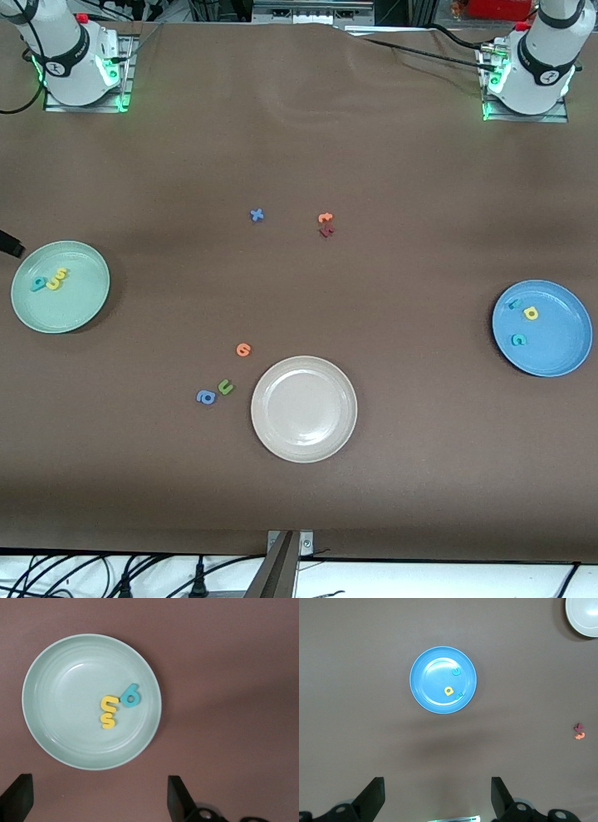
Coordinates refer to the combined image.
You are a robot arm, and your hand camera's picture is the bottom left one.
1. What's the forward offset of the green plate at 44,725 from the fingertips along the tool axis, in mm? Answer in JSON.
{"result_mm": 192}
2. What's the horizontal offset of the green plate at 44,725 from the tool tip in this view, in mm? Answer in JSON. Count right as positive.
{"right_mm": -99}
